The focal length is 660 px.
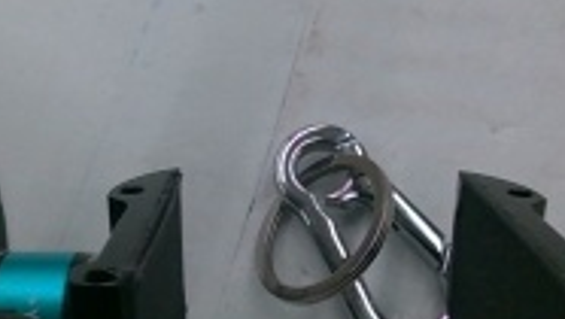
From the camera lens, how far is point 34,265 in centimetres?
7.9

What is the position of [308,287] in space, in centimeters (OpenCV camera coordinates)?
(0.4, 2.2, 11.3)

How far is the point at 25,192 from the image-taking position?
13.8 cm

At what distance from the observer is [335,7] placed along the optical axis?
0.15 meters

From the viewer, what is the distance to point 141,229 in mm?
82

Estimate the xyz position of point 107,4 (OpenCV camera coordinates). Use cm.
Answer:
(-4.1, -3.6, 15.4)

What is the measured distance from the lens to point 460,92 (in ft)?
0.45

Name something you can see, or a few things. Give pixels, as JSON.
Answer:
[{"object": "round split ring", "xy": [350, 238]}]

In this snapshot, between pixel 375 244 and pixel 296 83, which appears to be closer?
pixel 375 244

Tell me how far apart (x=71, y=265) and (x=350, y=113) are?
75mm

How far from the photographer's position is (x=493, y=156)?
13.2 centimetres

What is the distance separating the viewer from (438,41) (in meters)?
0.14

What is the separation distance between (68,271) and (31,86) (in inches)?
3.25

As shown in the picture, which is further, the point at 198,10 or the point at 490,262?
the point at 198,10

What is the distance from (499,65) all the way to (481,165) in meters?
0.02

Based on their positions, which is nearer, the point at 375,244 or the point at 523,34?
the point at 375,244

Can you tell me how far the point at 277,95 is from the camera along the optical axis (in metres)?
0.14
